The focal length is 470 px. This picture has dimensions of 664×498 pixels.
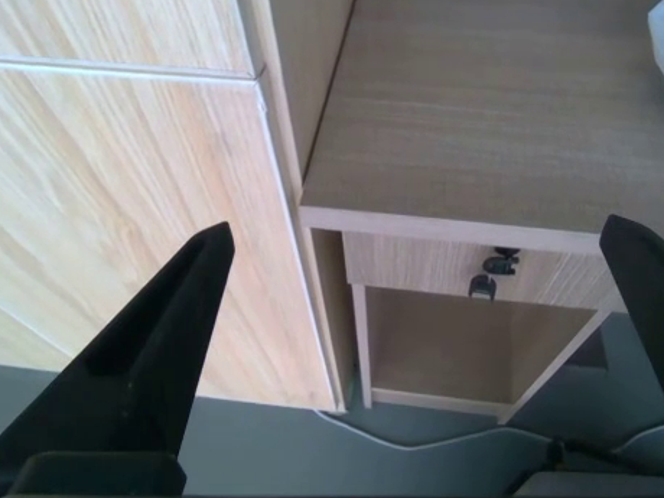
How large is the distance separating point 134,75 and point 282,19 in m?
0.10

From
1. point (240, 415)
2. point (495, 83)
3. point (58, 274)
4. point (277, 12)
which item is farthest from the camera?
point (240, 415)

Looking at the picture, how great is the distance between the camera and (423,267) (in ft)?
1.50

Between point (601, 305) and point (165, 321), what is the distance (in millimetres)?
485

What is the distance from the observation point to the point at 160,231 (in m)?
0.47

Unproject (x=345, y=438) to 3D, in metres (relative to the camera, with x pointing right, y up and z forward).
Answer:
(0.029, -0.382, 0.955)

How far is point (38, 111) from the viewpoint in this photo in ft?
1.17

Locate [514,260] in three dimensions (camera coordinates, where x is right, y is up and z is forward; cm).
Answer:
(15.9, -1.1, 40.3)

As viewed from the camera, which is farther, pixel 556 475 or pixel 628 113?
pixel 556 475

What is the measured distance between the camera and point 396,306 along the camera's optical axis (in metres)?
0.99

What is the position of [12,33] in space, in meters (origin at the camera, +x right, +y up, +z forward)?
(-0.190, 0.129, 0.302)

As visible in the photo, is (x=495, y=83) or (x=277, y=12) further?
(x=495, y=83)

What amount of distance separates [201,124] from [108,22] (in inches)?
3.11

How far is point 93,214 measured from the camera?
1.497ft

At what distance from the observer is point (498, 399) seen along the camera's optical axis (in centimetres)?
87.4

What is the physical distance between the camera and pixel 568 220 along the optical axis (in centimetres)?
35.9

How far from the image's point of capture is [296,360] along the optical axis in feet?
2.38

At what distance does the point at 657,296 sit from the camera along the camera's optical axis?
0.10 meters

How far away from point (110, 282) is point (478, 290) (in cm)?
42.3

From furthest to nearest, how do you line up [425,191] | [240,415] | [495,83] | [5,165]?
1. [240,415]
2. [495,83]
3. [5,165]
4. [425,191]

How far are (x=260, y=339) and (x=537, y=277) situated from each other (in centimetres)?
39.0

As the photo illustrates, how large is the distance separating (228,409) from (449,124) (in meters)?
0.80

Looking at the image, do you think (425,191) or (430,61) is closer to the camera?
(425,191)
